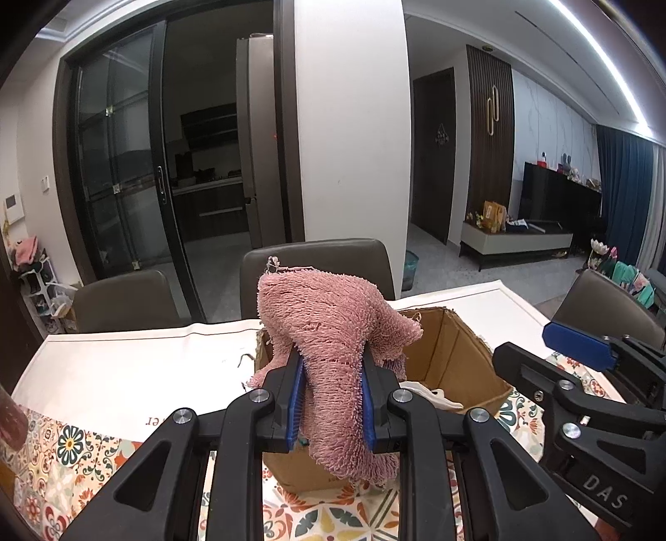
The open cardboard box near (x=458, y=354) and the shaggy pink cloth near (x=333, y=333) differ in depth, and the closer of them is the shaggy pink cloth.
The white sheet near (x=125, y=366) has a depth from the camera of 39 centimetres.
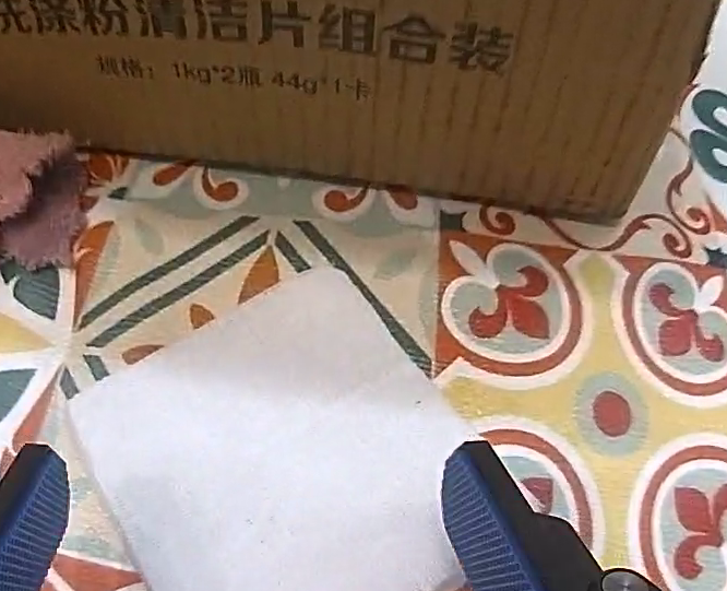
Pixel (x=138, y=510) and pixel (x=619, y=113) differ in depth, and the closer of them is pixel (x=138, y=510).
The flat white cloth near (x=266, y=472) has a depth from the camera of 14 centimetres.
